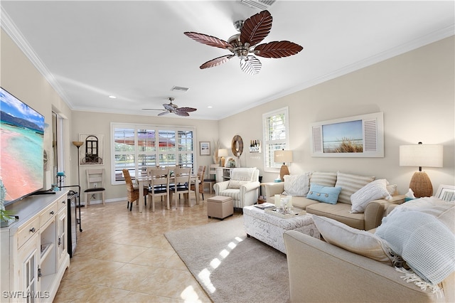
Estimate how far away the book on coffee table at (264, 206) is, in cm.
339.5
